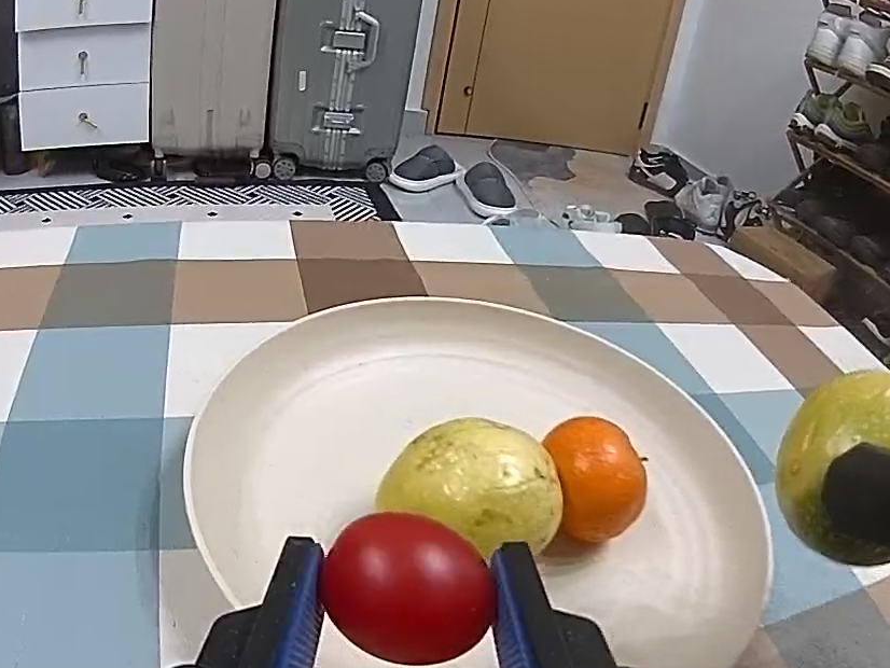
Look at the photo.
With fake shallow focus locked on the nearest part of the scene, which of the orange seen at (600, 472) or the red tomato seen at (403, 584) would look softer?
the orange
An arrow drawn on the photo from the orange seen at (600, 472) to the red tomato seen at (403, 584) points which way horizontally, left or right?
left
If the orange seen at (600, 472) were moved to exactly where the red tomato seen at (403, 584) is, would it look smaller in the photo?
no
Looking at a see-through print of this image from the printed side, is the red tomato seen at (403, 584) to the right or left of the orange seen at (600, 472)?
left
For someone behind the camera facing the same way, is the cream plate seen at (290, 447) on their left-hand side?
yes
